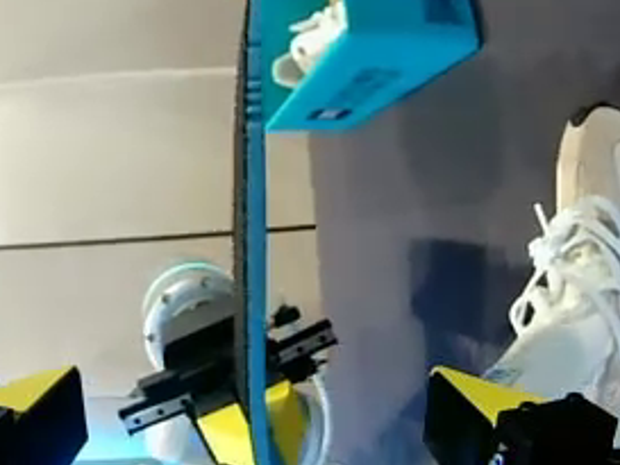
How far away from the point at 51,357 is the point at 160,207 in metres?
0.772

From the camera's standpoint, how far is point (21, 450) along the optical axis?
0.239 ft

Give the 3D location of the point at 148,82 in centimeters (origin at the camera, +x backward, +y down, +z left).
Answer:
(-179.7, -60.9, 64.9)

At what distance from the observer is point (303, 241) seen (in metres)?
1.761

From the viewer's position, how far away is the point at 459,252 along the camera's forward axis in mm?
495

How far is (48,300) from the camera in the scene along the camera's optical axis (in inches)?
60.62

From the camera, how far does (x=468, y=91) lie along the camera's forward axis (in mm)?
446

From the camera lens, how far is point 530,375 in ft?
0.653

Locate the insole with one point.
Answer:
(248, 166)

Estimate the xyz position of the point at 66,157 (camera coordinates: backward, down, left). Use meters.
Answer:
(-1.581, -0.270, 0.890)

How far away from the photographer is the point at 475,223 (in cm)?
46.4

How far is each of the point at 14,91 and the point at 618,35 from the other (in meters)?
2.013

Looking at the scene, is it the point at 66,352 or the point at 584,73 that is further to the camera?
the point at 66,352

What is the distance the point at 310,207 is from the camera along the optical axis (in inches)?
69.63

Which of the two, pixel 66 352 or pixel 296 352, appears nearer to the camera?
pixel 296 352

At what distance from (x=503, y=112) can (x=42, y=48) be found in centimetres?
185.4

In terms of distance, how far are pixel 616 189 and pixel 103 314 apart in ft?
5.630

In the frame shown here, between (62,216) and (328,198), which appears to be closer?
(328,198)
